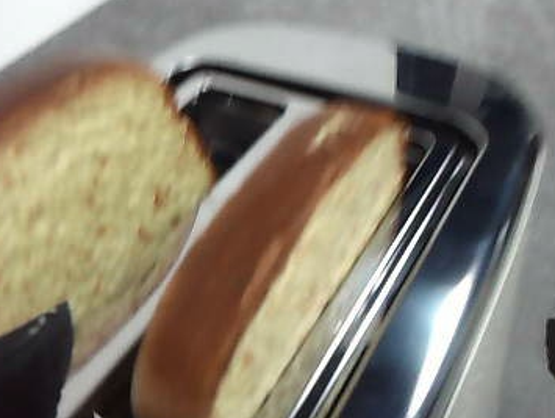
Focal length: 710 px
What's the camera's distance to point <135, 326>?
Estimated at 188 millimetres.
What's the camera's distance to point <424, 13>?
Estimated at 664 millimetres.
What's the camera's distance to point <541, 338>?
Estimated at 383 millimetres.
